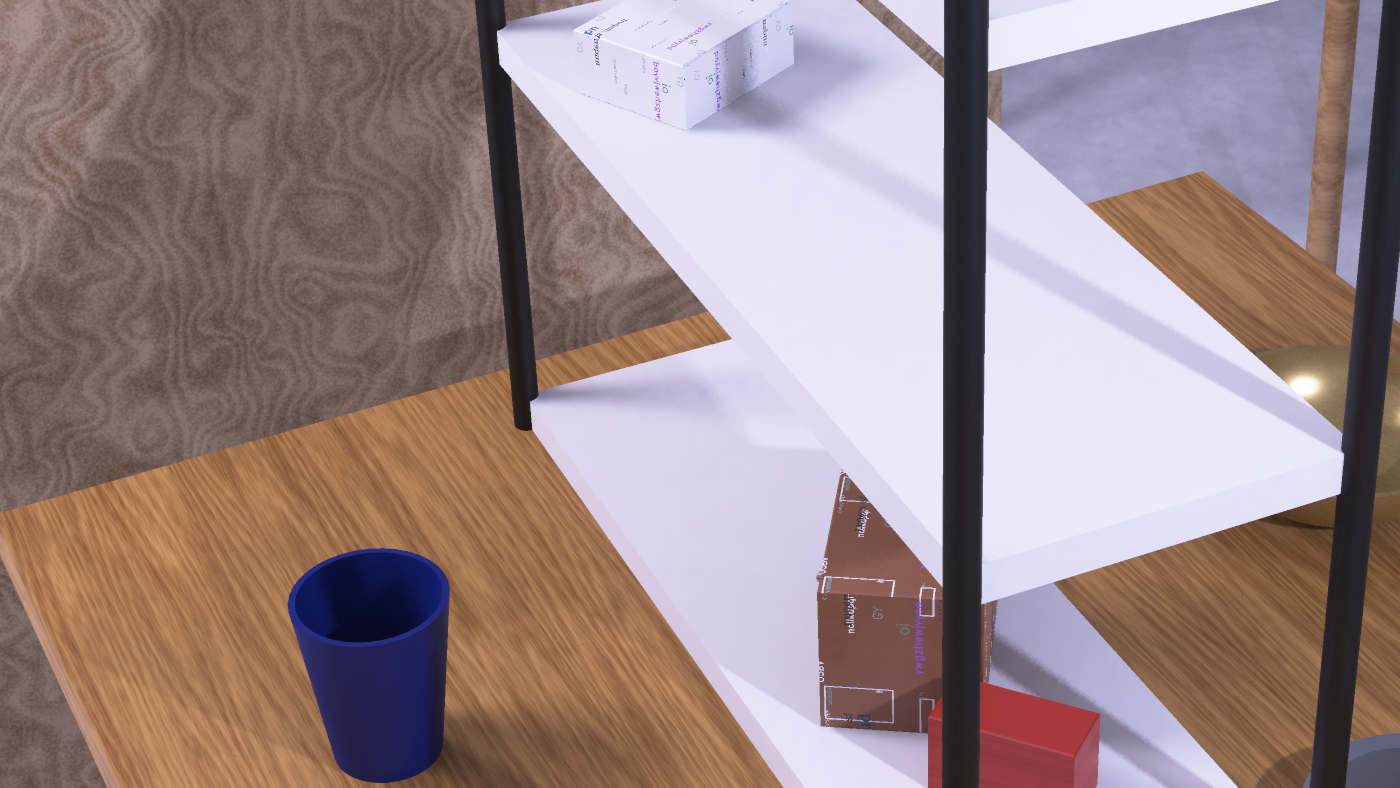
**Question:** Distance between the cup at pixel (381, 679) and the box at pixel (682, 55) please
**Answer:** About 0.30 meters.

**Question:** Find the distance between the box at pixel (682, 55) and the camera.
**Answer:** About 1.29 meters.

**Question:** the camera and the block at pixel (1026, 742) more than 2 meters apart? Answer yes or no.
**Answer:** No.

**Question:** I'd like the distance from the camera to the cup at pixel (381, 679).
**Answer:** About 1.25 meters.

**Question:** Give the depth of point (236, 58) relative to the camera.
**Answer:** About 1.69 meters.

